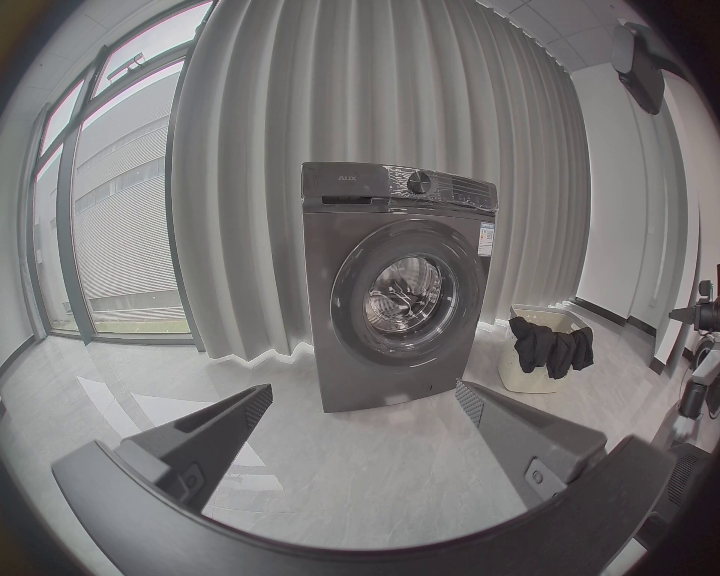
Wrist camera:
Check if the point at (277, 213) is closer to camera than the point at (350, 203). no
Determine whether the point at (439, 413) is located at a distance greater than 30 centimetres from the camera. yes
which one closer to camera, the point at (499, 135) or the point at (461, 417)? point at (461, 417)
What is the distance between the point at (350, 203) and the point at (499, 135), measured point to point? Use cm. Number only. 119.0
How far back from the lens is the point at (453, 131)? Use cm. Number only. 82.6
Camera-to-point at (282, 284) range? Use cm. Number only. 89.1
